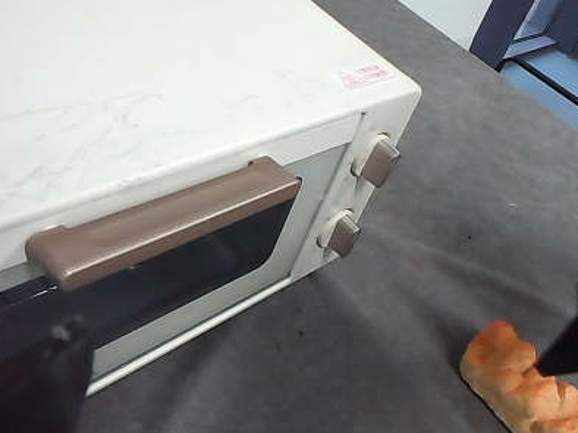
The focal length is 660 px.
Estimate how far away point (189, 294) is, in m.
0.425
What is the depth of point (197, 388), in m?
0.456
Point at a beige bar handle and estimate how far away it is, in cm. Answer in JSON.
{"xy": [81, 256], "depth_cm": 27.0}
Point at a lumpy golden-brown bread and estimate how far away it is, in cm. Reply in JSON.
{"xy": [543, 411], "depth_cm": 49.1}
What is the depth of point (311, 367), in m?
0.503
